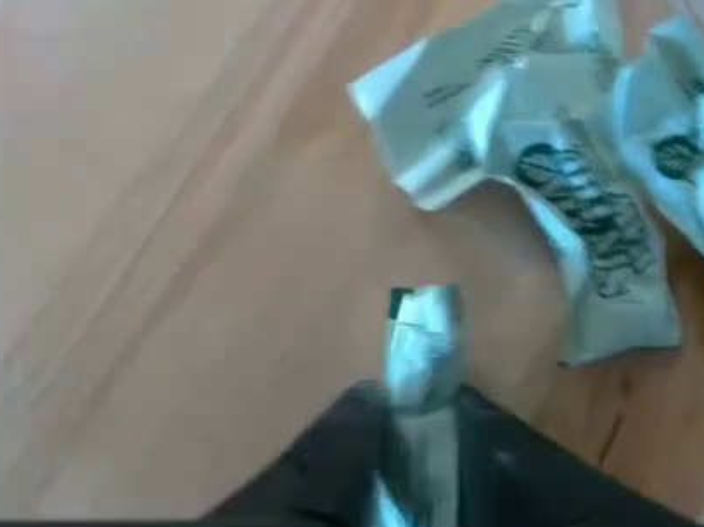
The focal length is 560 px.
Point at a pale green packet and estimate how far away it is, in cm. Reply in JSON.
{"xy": [538, 128], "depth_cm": 10.3}
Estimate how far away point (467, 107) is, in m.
0.109
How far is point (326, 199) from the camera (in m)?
0.113
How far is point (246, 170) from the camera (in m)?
0.114
